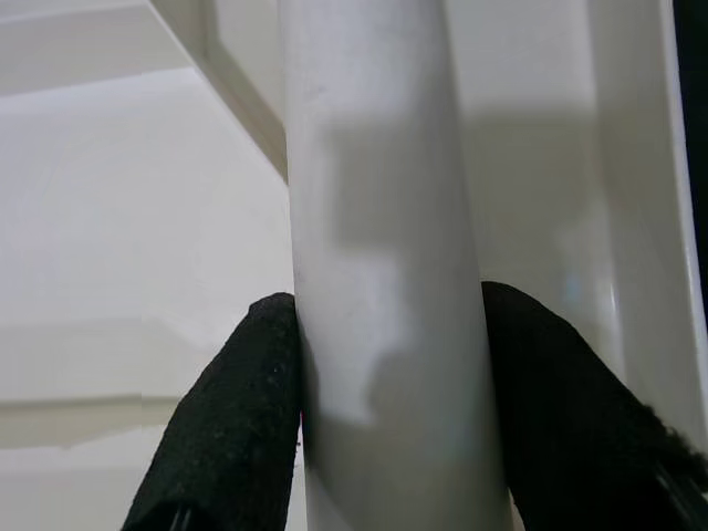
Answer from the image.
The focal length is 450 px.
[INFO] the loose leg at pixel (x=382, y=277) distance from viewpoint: 0.077 meters
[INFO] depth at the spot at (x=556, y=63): 0.139 meters
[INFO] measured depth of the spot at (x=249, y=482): 0.060 meters
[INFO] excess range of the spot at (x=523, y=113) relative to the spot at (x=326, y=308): 0.061 meters
